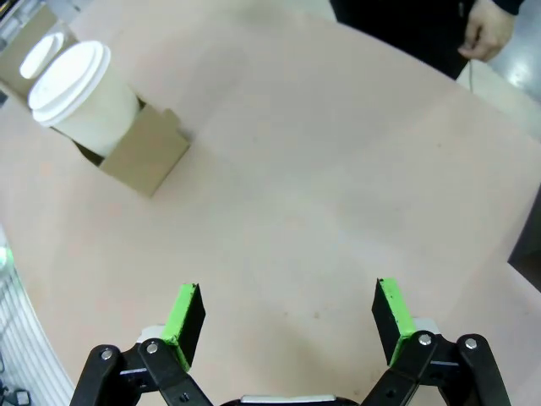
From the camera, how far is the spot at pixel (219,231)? approximately 313 millimetres
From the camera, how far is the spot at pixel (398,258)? approximately 264 millimetres
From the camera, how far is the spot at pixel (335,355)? approximately 251 millimetres
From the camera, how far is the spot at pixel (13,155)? approximately 474 millimetres
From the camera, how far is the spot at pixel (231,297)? approximately 289 millimetres
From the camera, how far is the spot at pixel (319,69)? approximately 348 millimetres
